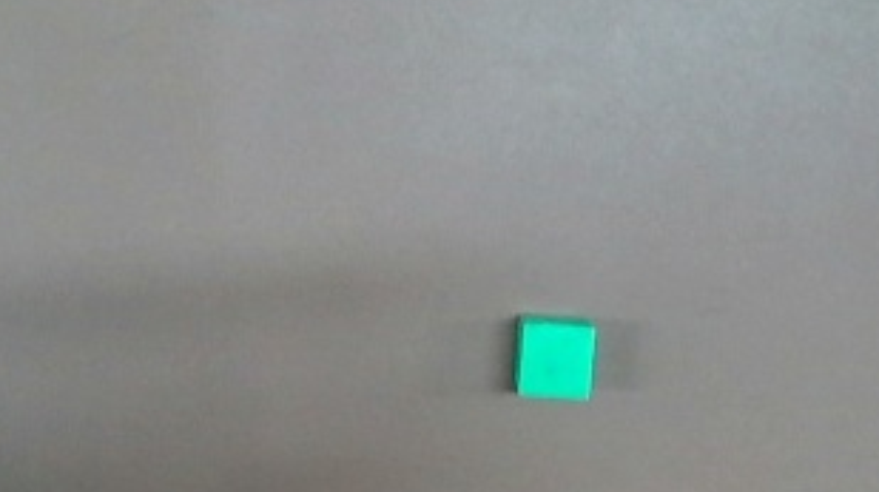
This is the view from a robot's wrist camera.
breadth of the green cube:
38 millimeters
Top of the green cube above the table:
33 millimeters
